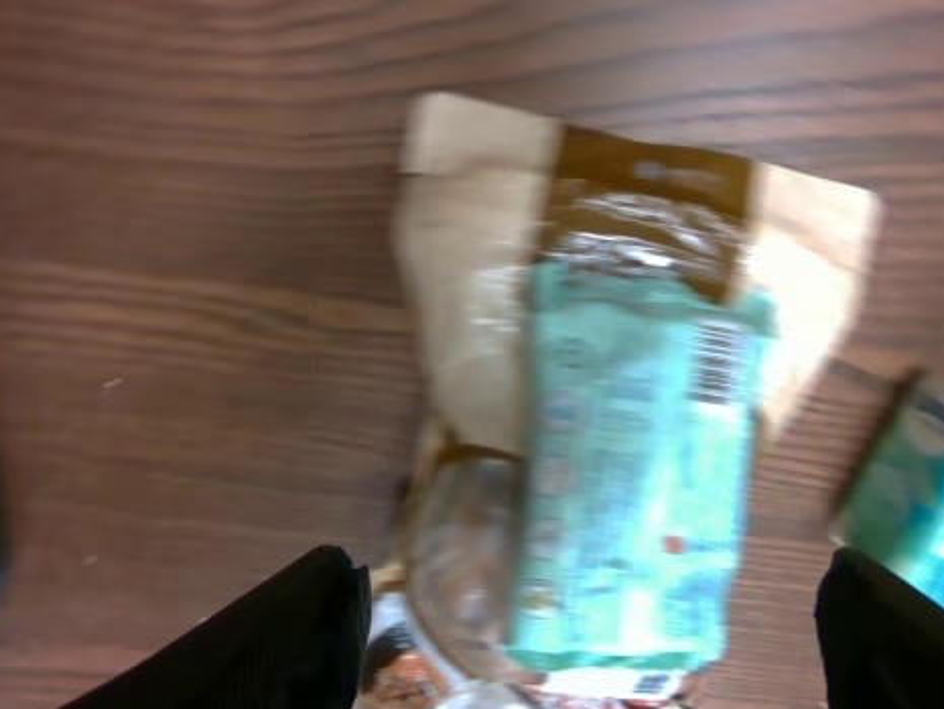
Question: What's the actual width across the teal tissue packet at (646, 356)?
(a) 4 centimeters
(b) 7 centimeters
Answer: b

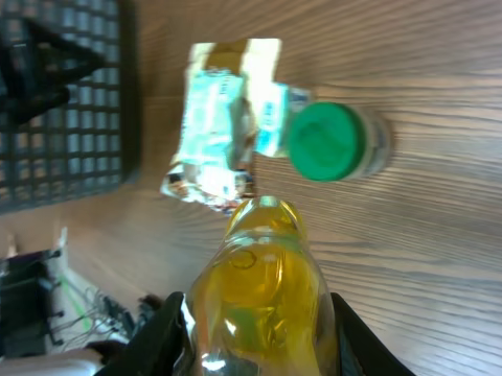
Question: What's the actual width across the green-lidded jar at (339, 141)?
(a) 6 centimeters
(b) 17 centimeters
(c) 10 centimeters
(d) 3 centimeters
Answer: a

